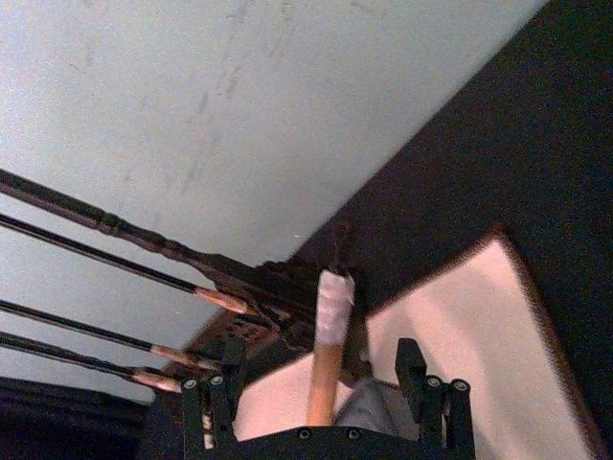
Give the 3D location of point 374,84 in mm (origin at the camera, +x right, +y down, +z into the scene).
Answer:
(61, -126, 327)

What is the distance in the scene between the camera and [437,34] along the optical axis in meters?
0.293

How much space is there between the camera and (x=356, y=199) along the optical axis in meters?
0.404

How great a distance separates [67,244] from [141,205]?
9.02 inches

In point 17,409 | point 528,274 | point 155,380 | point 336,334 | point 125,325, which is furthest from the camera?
point 17,409

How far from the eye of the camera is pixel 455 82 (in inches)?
12.65

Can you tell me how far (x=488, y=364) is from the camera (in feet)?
0.656

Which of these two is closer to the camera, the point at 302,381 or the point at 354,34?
the point at 354,34

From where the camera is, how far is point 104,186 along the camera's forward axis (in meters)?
0.426

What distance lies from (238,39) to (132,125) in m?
0.139

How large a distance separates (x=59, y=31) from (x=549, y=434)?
0.415m

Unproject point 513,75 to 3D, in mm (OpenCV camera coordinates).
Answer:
(151, -112, 270)

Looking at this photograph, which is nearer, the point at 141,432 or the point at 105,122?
the point at 105,122

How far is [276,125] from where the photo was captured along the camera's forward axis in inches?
14.19

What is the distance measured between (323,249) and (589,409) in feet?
0.980

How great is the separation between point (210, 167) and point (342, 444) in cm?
34.7

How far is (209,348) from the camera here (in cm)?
35.0

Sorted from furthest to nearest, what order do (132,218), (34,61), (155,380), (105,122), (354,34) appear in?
(132,218) → (155,380) → (105,122) → (34,61) → (354,34)

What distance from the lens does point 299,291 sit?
0.282 metres

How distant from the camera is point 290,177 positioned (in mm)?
409

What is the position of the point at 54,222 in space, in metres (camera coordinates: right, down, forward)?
(-0.320, -0.010, 0.478)

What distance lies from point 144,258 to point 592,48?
0.521 m

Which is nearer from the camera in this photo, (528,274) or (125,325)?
(528,274)
